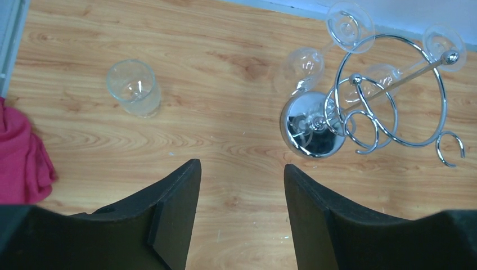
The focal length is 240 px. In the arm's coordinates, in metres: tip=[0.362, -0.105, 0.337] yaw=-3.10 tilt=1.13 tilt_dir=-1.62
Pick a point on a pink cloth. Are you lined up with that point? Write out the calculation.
Pink cloth: at (27, 171)
Where the gripper would land if lowered straight down: (208, 187)
Gap right in the picture ≈ -0.286 m
Gap up in the picture ≈ 0.014 m
Picture right, in the arm's axes = (cos(yaw), sin(yaw)) = (cos(-3.10), sin(-3.10)) = (-0.999, -0.042)
Picture up, in the arm's axes = (-sin(yaw), cos(yaw)) = (0.042, -0.999)
Move = gap right × picture right + gap up × picture up = -0.286 × (-0.999, -0.042) + 0.014 × (0.042, -0.999) = (0.286, -0.002) m
Goal = tip + move = (0.362, -0.105) + (0.286, -0.002) = (0.648, -0.107) m
Distance to move = √(0.286² + (-0.002)²) = 0.286 m
Lined up (within 0.02 m)? 0.286 ≥ 0.02, so no
